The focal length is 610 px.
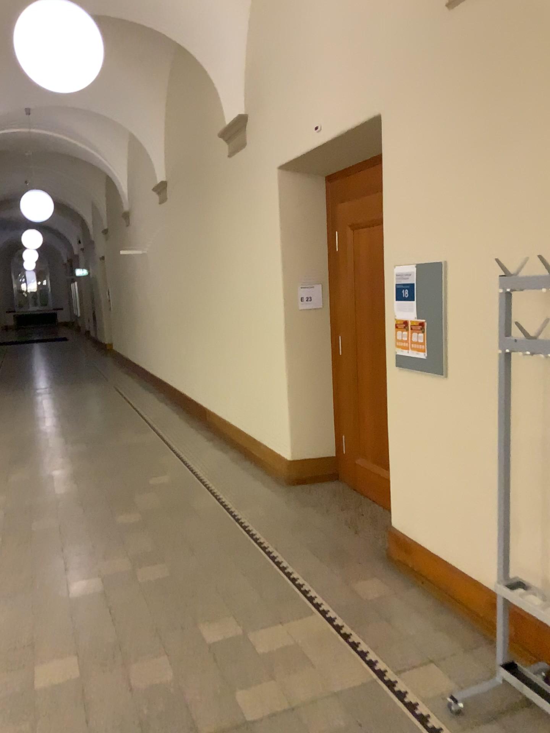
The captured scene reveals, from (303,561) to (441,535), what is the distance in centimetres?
94

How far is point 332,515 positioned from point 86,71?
3385mm

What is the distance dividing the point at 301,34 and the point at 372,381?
2605 millimetres

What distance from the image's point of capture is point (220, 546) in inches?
161

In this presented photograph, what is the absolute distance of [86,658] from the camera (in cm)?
290

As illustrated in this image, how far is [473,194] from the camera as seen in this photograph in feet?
9.27

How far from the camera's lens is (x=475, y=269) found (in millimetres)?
2869

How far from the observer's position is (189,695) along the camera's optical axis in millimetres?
2625

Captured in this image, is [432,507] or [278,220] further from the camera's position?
[278,220]

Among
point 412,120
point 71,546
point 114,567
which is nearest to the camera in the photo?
point 412,120

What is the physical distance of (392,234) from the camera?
11.1 ft

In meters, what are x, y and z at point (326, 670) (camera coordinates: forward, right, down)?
(2.75, 0.24, 1.41)

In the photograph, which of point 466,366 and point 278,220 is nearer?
point 466,366

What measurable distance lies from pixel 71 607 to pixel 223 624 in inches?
35.0

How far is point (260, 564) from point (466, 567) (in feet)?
4.24

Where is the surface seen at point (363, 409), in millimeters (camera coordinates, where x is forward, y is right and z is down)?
(4793, 711, 403)

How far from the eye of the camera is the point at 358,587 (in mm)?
3475

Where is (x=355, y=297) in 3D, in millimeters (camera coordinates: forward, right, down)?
(4770, 640, -477)

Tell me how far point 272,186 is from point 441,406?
8.35 feet

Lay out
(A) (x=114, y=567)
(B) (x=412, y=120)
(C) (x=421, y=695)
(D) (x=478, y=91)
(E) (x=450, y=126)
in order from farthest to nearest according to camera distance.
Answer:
(A) (x=114, y=567)
(B) (x=412, y=120)
(E) (x=450, y=126)
(D) (x=478, y=91)
(C) (x=421, y=695)

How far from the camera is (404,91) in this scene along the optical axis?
3244 millimetres

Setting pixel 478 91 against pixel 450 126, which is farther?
pixel 450 126

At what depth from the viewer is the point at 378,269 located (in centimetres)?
442
